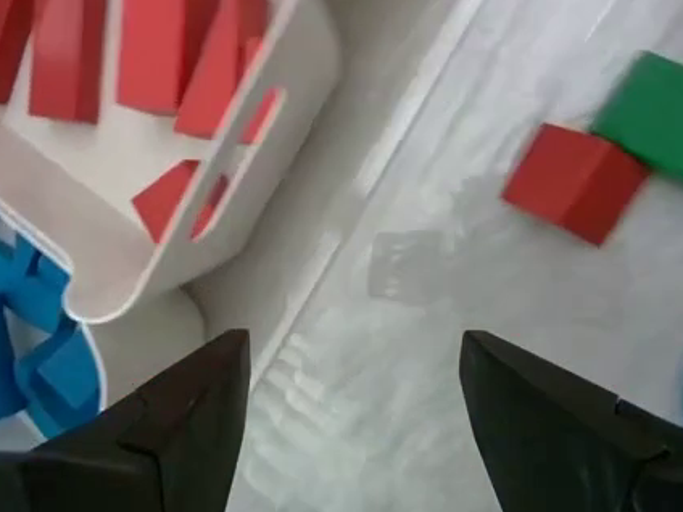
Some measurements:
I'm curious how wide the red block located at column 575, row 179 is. 3.8 cm
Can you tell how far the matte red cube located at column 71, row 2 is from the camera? 23.1 cm
